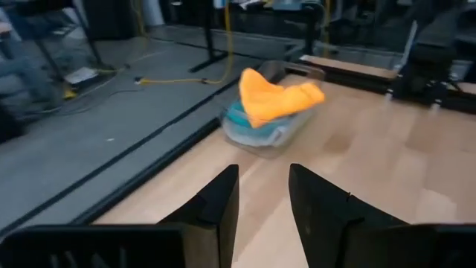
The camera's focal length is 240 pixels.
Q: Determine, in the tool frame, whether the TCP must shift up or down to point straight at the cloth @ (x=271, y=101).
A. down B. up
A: A
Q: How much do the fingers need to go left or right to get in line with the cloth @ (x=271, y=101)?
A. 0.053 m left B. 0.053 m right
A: B
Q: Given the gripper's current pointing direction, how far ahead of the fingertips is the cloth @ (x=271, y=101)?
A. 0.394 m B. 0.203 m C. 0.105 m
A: A
